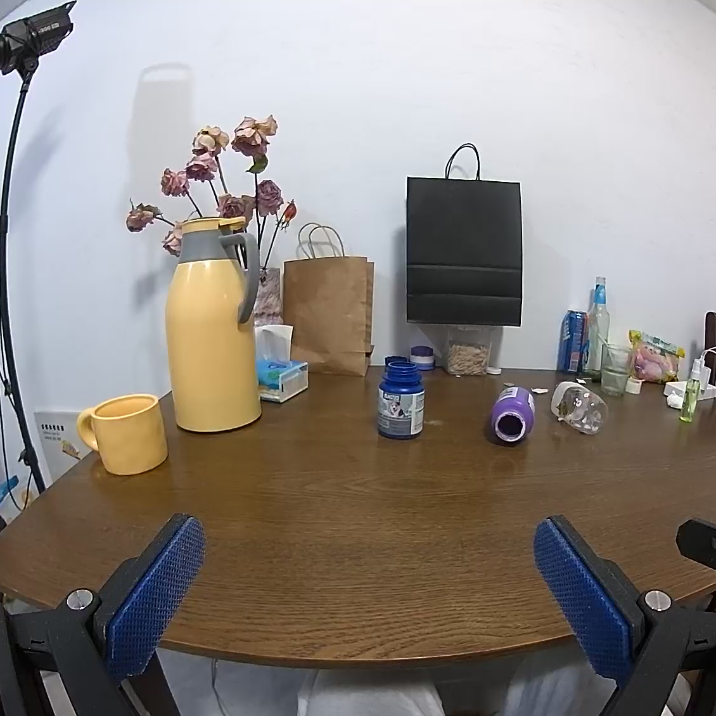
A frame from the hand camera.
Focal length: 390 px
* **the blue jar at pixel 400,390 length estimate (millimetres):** 106
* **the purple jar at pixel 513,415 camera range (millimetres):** 501
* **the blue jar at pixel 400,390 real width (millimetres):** 60
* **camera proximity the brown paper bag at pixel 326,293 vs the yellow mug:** yellow mug
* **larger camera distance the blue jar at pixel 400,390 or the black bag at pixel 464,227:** black bag
